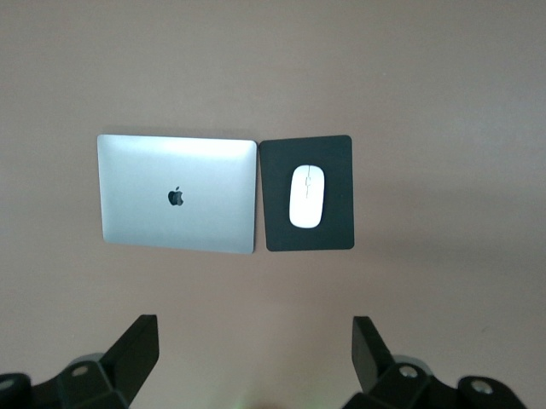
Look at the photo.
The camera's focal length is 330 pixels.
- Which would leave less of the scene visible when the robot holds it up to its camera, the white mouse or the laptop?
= the laptop
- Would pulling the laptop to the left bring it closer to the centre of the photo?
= no
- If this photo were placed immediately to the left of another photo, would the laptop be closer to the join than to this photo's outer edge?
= no
